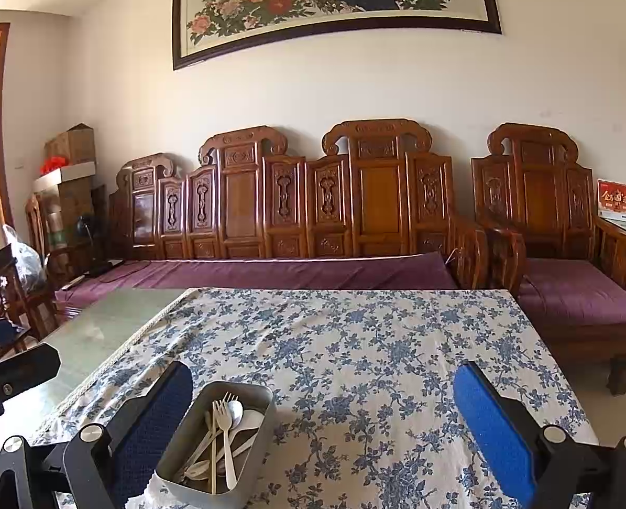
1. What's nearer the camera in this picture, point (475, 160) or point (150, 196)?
point (475, 160)
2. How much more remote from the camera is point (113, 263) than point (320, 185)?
0.24 meters
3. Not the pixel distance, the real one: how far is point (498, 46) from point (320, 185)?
1.20 meters
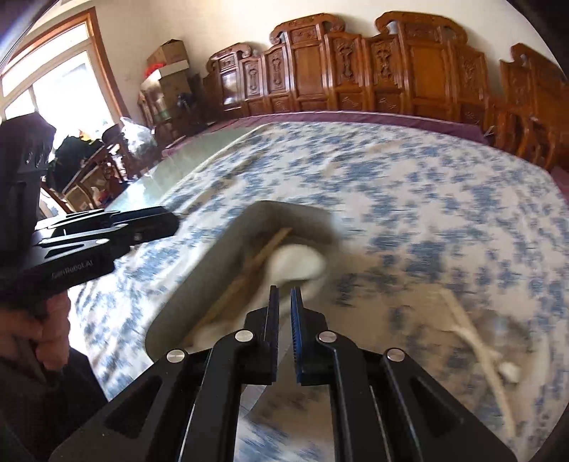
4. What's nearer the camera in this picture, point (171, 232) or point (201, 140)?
point (171, 232)
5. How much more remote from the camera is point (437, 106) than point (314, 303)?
0.55 meters
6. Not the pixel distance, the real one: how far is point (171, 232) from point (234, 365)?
0.12 meters
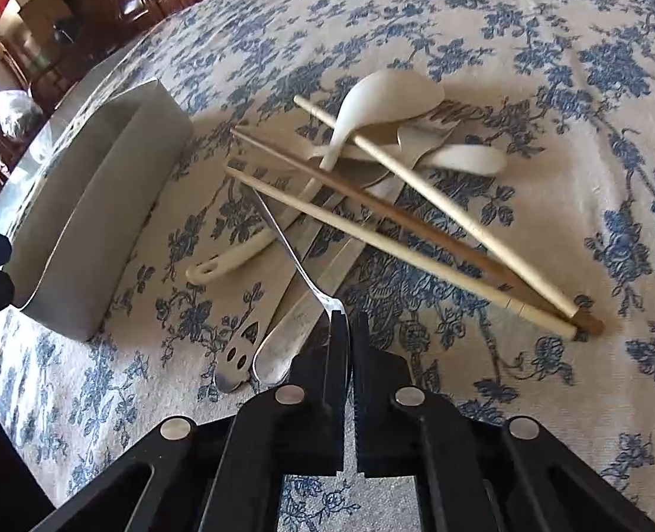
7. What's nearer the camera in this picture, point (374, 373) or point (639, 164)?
point (374, 373)
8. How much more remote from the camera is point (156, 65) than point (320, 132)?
0.24 meters
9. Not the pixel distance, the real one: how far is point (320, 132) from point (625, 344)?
0.20 meters
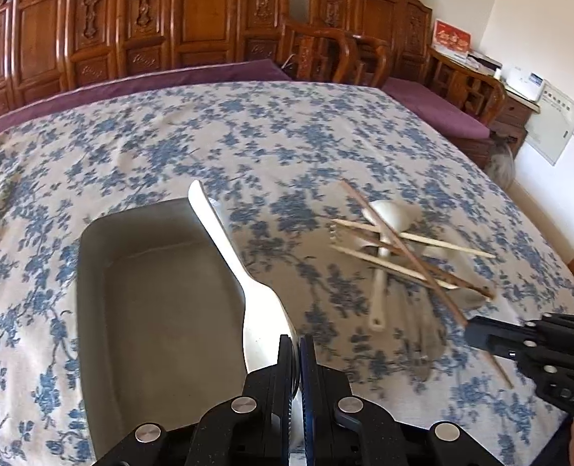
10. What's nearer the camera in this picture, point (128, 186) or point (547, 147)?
point (128, 186)
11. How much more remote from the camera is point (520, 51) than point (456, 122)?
0.21 meters
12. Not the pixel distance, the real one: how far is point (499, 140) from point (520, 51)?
0.64 meters
